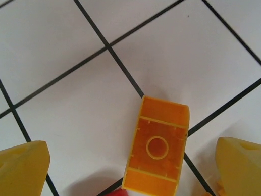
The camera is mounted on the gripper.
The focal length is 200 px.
Left of the end effector or right of it, where's the small orange-yellow plastic brick at 157,147? Reply in plain English.
Answer: Relative to the end effector, the small orange-yellow plastic brick at 157,147 falls on the right.
What's the forward offset of the small orange-yellow plastic brick at 157,147 from the fingertips along the tool axis? (Unit: cm) Reply in plain English.
Answer: The along-axis distance from the fingertips to the small orange-yellow plastic brick at 157,147 works out to 2.0cm.
